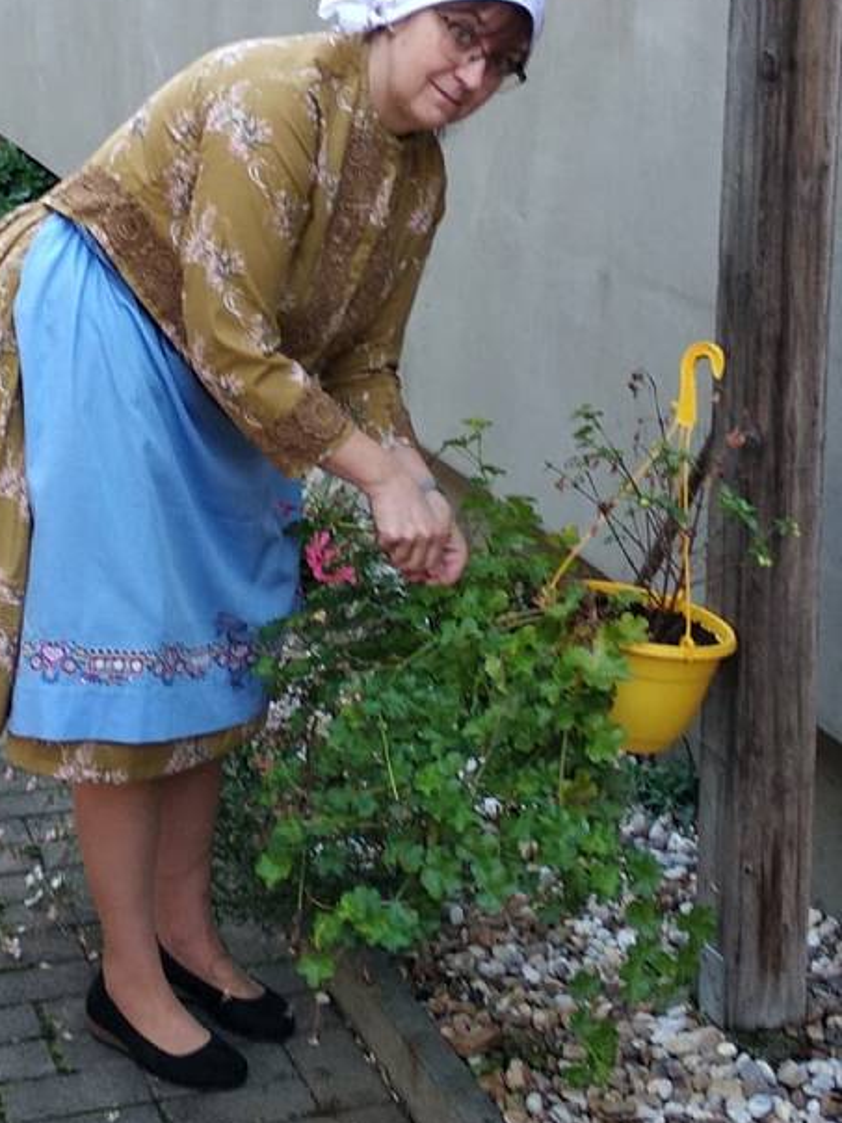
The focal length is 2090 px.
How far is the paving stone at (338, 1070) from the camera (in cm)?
343.9
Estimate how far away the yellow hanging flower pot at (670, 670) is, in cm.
285.5
